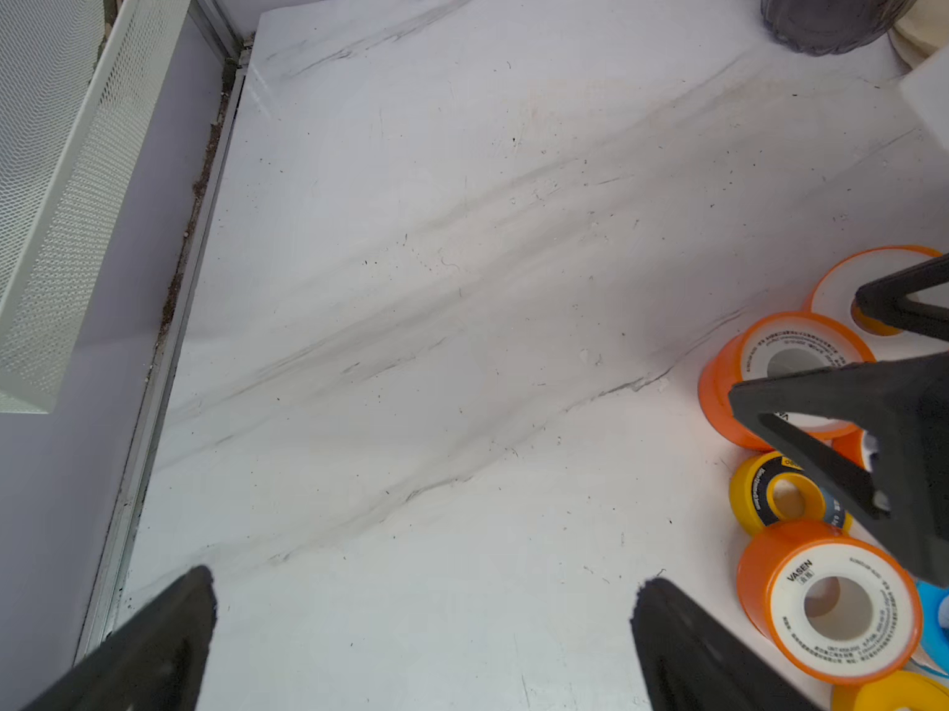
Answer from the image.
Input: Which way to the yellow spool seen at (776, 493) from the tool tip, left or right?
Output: right
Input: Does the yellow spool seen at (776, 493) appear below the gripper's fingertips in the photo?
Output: no
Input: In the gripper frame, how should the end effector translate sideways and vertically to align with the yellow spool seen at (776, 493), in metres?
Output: 0.202 metres right, 0.088 metres down
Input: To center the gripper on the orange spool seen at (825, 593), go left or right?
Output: right
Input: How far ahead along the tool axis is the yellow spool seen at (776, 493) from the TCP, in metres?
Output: ~0.128 metres
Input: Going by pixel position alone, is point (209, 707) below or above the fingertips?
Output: below
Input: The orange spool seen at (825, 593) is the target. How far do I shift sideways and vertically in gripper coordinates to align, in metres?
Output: 0.213 metres right, 0.120 metres down
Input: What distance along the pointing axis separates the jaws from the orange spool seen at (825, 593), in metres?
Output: ~0.088 metres
